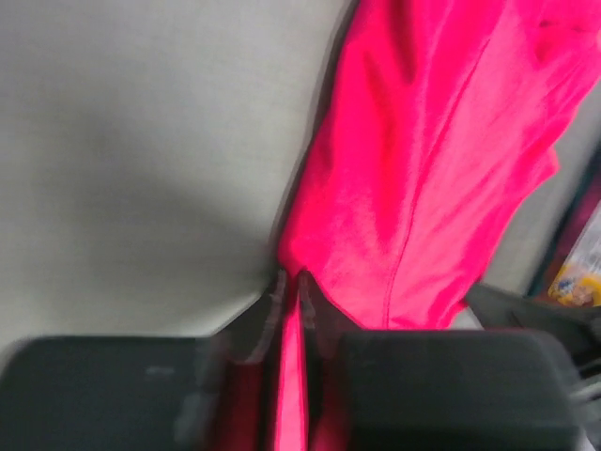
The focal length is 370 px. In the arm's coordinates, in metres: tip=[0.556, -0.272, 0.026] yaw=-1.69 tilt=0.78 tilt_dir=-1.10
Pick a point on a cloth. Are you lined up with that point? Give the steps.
Cloth: pixel (455, 96)
Where the gripper would land if lowered vertically: (289, 270)
Offset right in the picture ≈ 0.091 m
Offset up in the picture ≈ 0.060 m
Picture right, in the arm's axes = (cos(yaw), sin(yaw)) = (cos(-1.69), sin(-1.69)) = (-0.119, -0.993)
Picture up, in the arm's axes = (-sin(yaw), cos(yaw)) = (0.993, -0.119)
Move = offset right × picture right + offset up × picture up = 0.091 × (-0.119, -0.993) + 0.060 × (0.993, -0.119) = (0.049, -0.098) m
New position = tip + move = (0.556, -0.272) + (0.049, -0.098) = (0.605, -0.370) m
Length of the move = √(0.049² + (-0.098)²) = 0.110 m
Lined up (within 0.02 m)? 0.110 ≥ 0.02, so no
